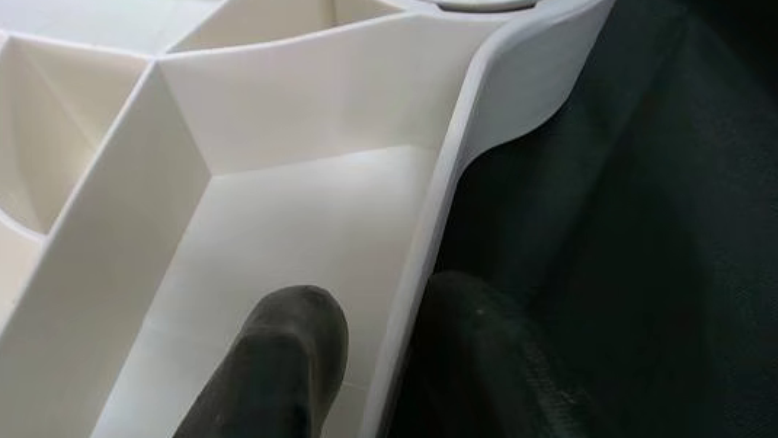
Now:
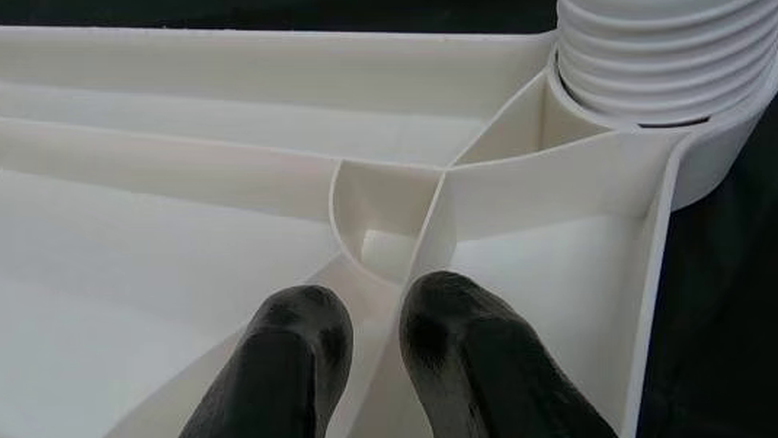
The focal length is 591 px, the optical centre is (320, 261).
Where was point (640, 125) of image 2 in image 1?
[440, 7]
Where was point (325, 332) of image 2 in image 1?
on the gripper
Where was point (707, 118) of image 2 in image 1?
[534, 2]
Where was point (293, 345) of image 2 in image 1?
on the gripper
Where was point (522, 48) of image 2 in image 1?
out of view
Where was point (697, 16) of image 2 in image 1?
out of view
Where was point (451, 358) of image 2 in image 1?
on the gripper
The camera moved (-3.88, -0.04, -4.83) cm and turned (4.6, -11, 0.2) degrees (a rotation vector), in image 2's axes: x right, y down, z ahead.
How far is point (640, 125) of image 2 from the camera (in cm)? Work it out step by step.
Match in image 1: (440, 7)
Lens distortion: small
Corrected for the turn = (440, 7) rotated by (-4.6, 11, -0.2) degrees = (558, 48)
Shift in x = 558 - 640 = -82 px
Pixels from centre = 558 - 320 = 238 px
Depth = (focal length * move right - pixels from centre * move ahead) / shift = (591 * (-3.88) - 238 * (-4.83)) / (-82) = (-2293.08 - (-1149.54)) / (-82) = -1143.54 / (-82) = 13.9 cm
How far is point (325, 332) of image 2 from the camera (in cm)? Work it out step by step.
Match in image 1: it moves with the camera, so can't triangulate
Estimated depth: about 8.5 cm
